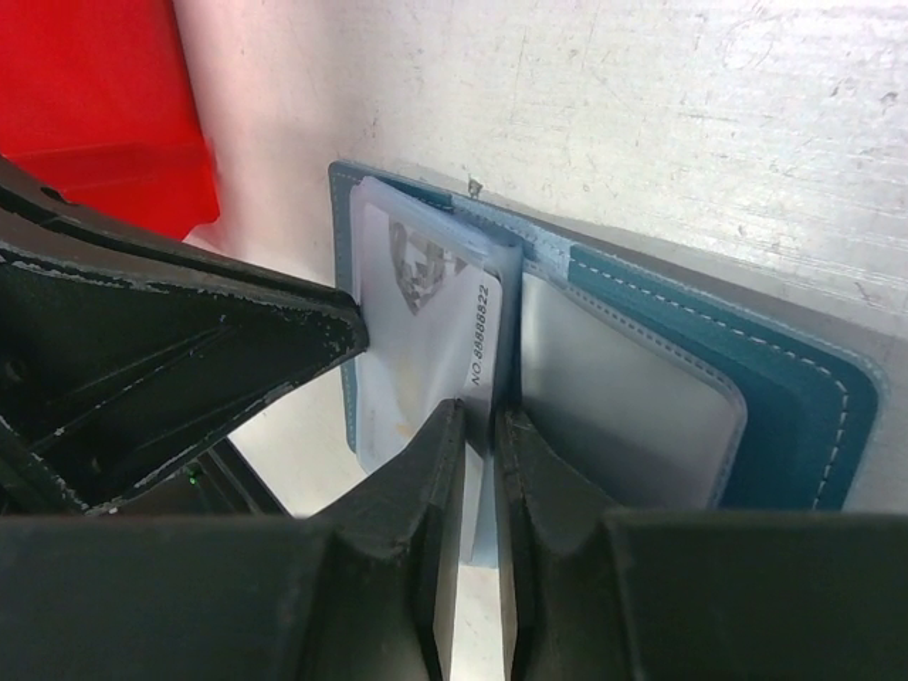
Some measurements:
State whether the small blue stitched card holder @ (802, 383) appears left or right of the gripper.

right

